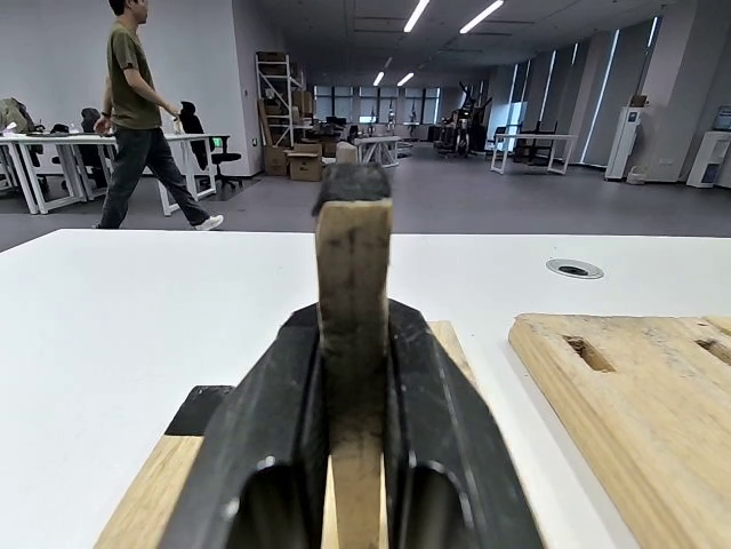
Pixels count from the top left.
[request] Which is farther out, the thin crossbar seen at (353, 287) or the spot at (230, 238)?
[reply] spot at (230, 238)
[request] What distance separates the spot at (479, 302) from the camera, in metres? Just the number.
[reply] 0.327
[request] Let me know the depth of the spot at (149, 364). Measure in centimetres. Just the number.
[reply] 23.6
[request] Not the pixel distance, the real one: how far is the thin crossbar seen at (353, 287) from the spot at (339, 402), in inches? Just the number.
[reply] 1.0
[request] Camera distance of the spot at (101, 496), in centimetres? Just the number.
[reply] 15.5
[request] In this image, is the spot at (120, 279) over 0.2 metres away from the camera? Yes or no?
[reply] Yes.
